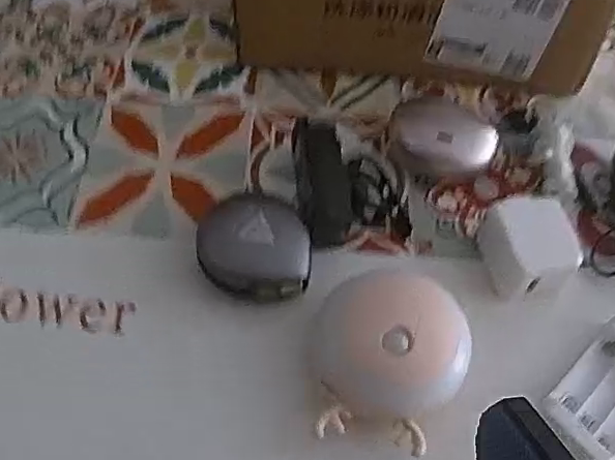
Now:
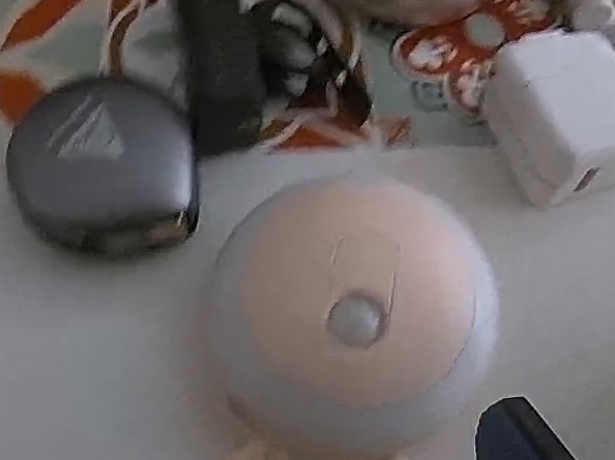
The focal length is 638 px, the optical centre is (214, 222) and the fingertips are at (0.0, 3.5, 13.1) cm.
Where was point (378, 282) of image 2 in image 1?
[410, 324]
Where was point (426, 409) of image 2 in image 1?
[428, 398]
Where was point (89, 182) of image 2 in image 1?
[252, 257]
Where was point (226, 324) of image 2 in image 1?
[323, 342]
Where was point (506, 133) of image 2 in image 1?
[489, 254]
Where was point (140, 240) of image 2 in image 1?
[275, 292]
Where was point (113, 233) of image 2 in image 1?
[262, 287]
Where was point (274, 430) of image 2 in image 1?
[347, 399]
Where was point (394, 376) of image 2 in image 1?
[414, 376]
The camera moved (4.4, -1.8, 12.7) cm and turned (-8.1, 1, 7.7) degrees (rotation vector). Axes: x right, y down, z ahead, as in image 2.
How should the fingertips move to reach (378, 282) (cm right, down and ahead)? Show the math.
Match in image 1: (410, 324)
Lens distortion: small
With the camera's turn undone = (410, 324) rotated by (8.1, -1, -7.7) degrees = (402, 207)
Disparity in y = 207 - 282 = -75 px
Pixels from centre = 207 - 222 = -15 px
Depth = (focal length * move down - pixels from centre * move ahead) / disparity = (638 * (-1.8) - (-15) * 12.7) / (-75) = (-1148.4 - (-190.5)) / (-75) = -957.9 / (-75) = 12.8 cm
Right of the camera = (x - centre x) * depth / focal length = (378 - 214) * 12.8 / 638 = 3.3 cm
Down from the camera = (y - centre y) * depth / focal length = (282 - 222) * 12.8 / 638 = 1.2 cm
Offset = (right, down, depth) - fingertips = (3.3, 1.2, 12.8) - (0.0, 3.5, 13.1) = (3.3, -2.3, -0.3) cm
Between the fingers? no
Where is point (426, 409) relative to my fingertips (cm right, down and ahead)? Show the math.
Match in image 1: (428, 398)
Lens distortion: large, but it has little effect on this depth
With the camera's turn undone = (428, 398) rotated by (8.1, -1, -7.7) degrees = (426, 275)
Disparity in y = 275 - 409 = -134 px
Pixels from centre = 275 - 222 = 53 px
Depth = (focal length * move down - pixels from centre * move ahead) / disparity = (638 * (-1.8) - 53 * 12.7) / (-134) = (-1148.4 - 673.1) / (-134) = -1821.5 / (-134) = 13.6 cm
Right of the camera ~ 4.8 cm
Down from the camera ~ 4.3 cm
Offset = (right, down, depth) - fingertips = (4.8, 4.3, 13.6) - (0.0, 3.5, 13.1) = (4.8, 0.8, 0.5) cm
Between the fingers? maybe
